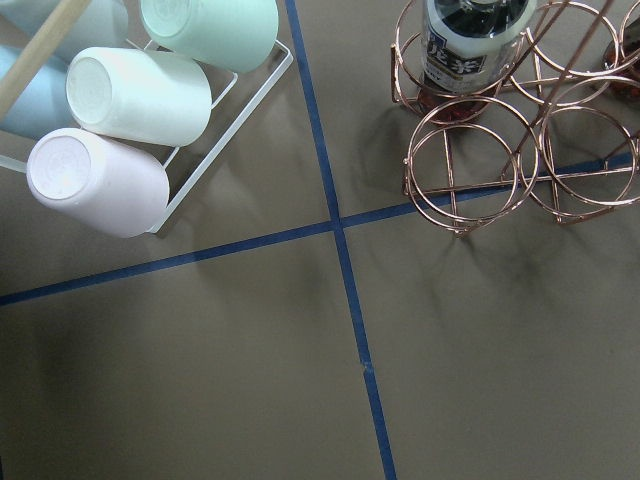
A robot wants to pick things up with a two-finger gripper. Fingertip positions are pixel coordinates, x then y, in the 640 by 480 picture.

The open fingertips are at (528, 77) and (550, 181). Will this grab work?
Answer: No

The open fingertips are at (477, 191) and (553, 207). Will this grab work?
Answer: Yes

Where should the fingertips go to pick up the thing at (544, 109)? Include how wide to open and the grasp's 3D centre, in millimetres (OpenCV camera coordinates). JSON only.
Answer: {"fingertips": [[500, 157], [550, 169]], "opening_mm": 35, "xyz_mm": [146, -57, 332]}

